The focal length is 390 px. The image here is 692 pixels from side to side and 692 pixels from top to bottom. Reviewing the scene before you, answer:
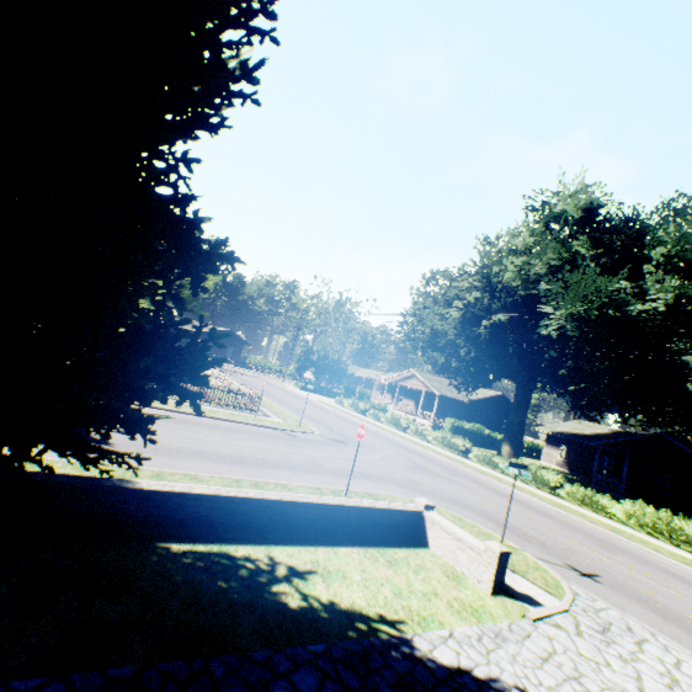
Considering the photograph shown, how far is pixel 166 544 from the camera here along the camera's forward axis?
7.37 meters

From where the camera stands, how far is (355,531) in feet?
33.1

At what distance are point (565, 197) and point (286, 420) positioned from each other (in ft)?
86.8

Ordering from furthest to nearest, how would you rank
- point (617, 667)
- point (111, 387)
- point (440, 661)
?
point (617, 667), point (440, 661), point (111, 387)

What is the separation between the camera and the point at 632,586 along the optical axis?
39.0 feet

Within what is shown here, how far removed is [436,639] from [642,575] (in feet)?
35.5

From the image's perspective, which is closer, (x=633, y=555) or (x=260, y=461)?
(x=260, y=461)

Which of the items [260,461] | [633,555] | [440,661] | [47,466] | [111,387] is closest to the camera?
[47,466]

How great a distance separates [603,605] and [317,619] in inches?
312

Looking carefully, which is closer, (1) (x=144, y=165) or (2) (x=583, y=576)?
(1) (x=144, y=165)

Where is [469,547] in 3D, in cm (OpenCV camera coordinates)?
(295, 480, 962)

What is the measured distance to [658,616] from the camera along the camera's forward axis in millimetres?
10200

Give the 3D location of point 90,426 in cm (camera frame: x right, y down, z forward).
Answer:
(-374, 117, 582)

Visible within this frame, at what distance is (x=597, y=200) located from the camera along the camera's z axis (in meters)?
27.4

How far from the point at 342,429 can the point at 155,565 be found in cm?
2246

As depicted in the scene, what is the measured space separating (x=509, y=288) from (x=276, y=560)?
26627mm

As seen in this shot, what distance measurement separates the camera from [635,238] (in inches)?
1199

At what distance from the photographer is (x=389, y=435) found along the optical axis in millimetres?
32791

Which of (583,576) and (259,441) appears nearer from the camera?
(583,576)

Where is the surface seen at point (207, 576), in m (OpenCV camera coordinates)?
(-2.31, 3.84, 6.74)

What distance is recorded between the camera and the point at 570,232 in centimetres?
2953

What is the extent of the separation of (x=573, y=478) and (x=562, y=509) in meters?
20.6

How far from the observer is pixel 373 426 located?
34.9 metres
